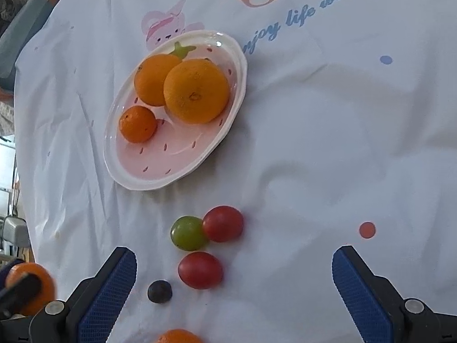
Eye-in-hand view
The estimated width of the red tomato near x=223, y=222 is 33 mm.
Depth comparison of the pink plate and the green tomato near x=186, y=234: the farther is the pink plate.
